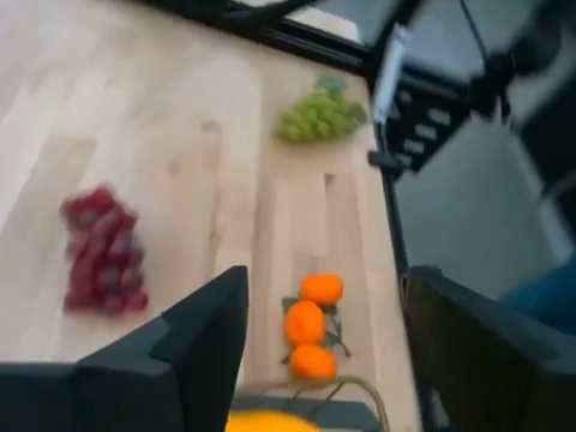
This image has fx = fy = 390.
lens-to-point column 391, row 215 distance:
534 millimeters
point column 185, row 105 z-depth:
516 millimeters
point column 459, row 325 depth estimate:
78 millimeters
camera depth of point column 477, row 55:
3008 millimeters
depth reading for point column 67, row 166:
410 millimeters
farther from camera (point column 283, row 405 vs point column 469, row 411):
point column 283, row 405
